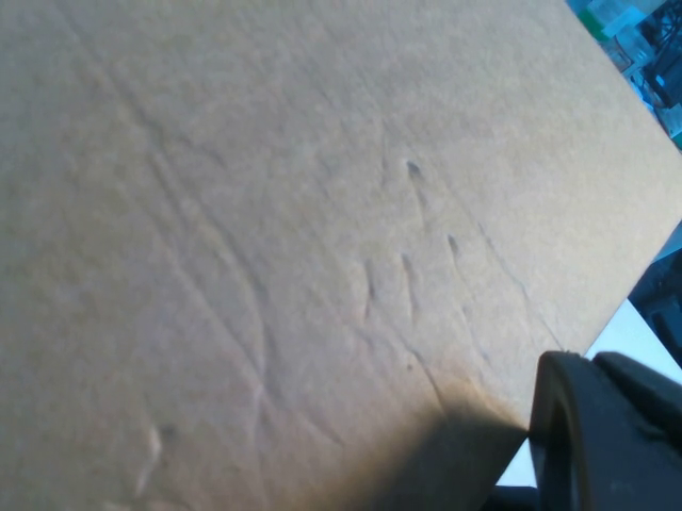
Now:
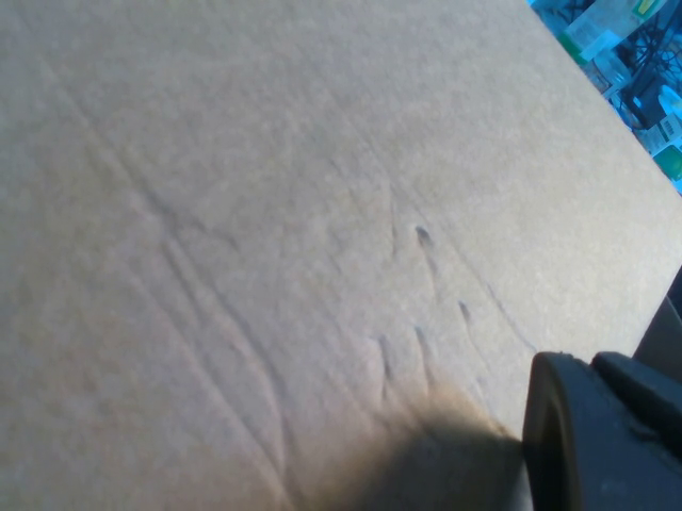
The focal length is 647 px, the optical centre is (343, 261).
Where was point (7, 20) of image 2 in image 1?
out of view
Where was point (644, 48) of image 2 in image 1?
[669, 26]
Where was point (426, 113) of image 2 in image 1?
[422, 55]
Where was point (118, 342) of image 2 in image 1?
[102, 240]
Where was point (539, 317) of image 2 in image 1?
[530, 256]
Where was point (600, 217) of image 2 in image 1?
[599, 167]
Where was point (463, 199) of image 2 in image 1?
[456, 140]
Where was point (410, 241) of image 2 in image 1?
[401, 174]
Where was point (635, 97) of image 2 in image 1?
[658, 75]
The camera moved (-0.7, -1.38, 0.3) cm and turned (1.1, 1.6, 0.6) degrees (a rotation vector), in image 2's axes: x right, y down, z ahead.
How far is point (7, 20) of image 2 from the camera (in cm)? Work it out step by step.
Match in image 1: out of view, so can't triangulate
Estimated depth ~ 11.7 cm
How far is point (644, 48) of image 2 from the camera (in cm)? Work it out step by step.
Match in image 1: (669, 26)
Lens distortion: small
With the camera's turn undone = (669, 26) rotated by (-1.1, -1.6, -0.6) degrees = (642, 40)
Shift in y = 40 - 48 = -8 px, too small to triangulate
Estimated depth ~ 104.8 cm
